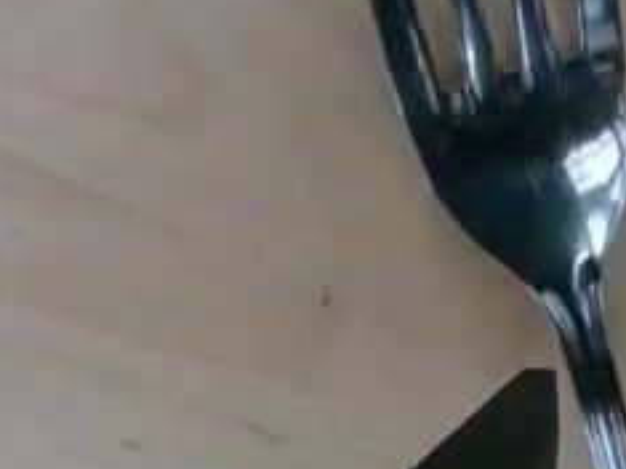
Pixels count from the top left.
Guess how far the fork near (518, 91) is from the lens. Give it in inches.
Approximately 4.0 inches.
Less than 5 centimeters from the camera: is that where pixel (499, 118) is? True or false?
False.
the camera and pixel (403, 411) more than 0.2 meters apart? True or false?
False.
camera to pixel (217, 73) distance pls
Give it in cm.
Approximately 10.6 centimeters.
